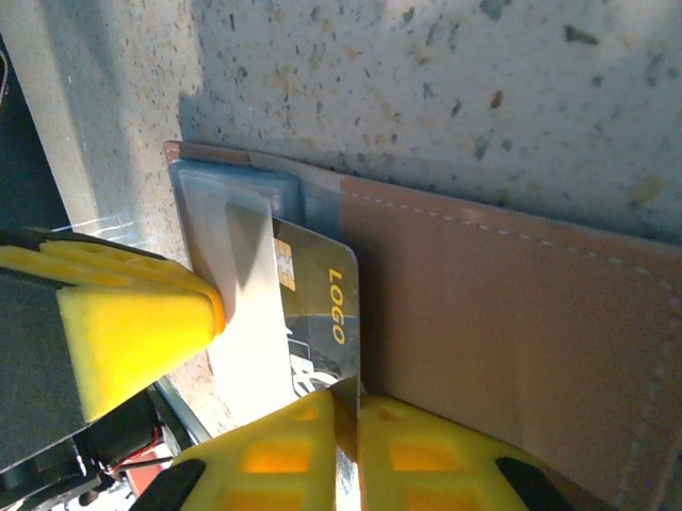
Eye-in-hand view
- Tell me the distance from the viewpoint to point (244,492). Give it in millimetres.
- 57 millimetres
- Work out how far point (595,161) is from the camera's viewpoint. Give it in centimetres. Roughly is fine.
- 5 centimetres
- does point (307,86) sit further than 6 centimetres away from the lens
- Yep
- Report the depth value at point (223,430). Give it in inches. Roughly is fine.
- 10 inches
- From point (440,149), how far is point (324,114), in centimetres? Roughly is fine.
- 3 centimetres
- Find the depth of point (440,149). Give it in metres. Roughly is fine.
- 0.07 metres
